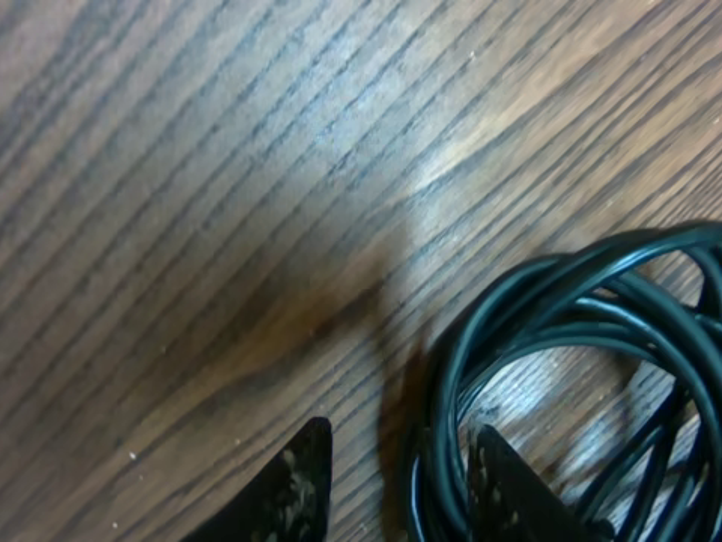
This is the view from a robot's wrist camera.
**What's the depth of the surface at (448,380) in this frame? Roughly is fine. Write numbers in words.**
one hundred ten millimetres

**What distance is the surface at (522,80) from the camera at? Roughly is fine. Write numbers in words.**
one hundred twenty-seven millimetres

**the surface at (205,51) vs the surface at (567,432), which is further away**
the surface at (567,432)

